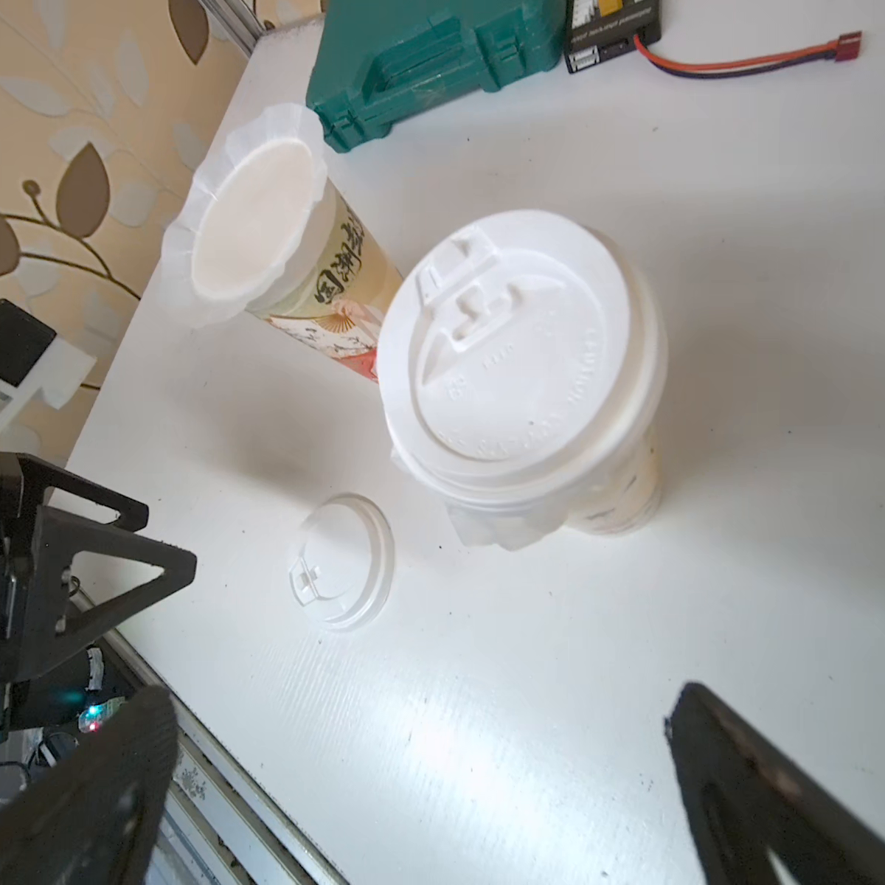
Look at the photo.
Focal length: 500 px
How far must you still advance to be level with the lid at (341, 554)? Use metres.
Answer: 0.223
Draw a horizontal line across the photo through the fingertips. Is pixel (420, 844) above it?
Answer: no
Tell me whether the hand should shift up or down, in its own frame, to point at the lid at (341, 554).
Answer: down
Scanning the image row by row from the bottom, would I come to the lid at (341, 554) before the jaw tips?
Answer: no
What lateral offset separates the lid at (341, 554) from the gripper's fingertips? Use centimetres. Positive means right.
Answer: -5.5
